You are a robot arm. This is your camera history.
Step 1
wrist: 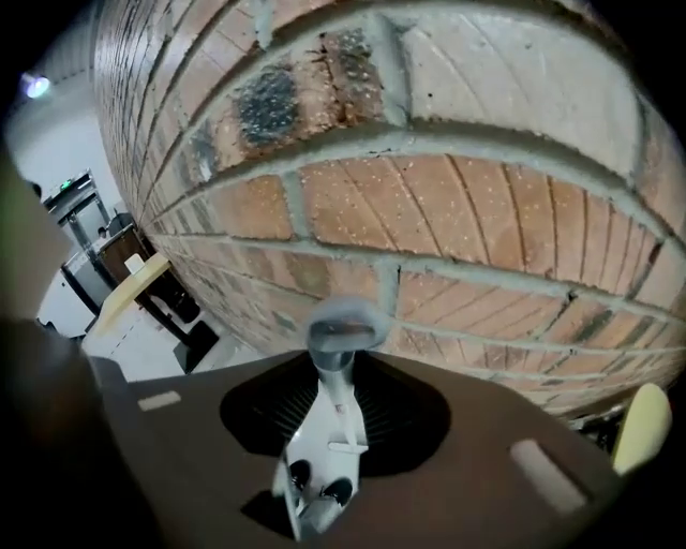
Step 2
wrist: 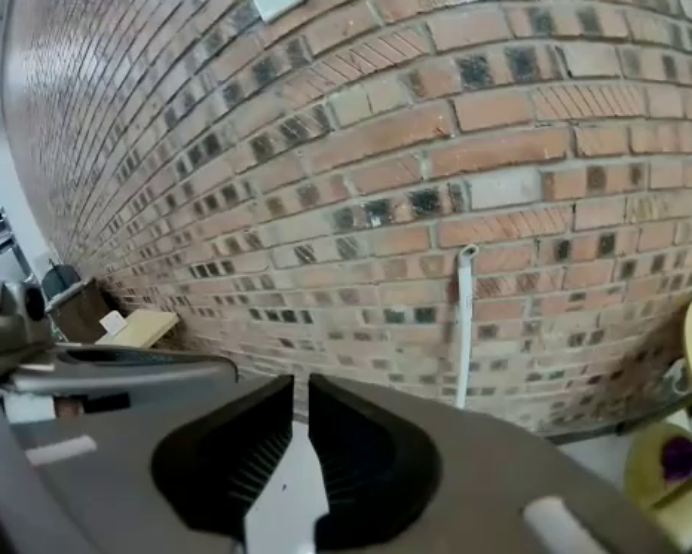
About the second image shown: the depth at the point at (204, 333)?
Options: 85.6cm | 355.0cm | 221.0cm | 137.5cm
85.6cm
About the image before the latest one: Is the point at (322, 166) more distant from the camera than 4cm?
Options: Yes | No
Yes
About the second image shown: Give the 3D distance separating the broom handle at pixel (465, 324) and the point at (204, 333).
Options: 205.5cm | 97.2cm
97.2cm
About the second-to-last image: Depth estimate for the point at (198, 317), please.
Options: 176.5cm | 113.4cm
113.4cm
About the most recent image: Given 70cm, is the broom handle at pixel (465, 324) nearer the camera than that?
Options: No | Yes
Yes
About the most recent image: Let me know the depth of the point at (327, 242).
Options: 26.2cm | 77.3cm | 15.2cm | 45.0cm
45.0cm
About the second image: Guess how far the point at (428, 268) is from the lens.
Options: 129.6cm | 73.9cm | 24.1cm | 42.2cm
42.2cm
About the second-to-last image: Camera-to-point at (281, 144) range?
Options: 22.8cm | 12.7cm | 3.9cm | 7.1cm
7.1cm
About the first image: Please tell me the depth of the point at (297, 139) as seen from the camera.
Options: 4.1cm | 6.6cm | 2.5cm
6.6cm
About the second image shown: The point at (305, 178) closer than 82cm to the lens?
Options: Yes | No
Yes
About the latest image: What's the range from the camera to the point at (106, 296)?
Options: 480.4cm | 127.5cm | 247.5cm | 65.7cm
127.5cm
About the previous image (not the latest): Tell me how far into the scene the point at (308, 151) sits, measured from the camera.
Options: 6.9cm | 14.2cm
6.9cm
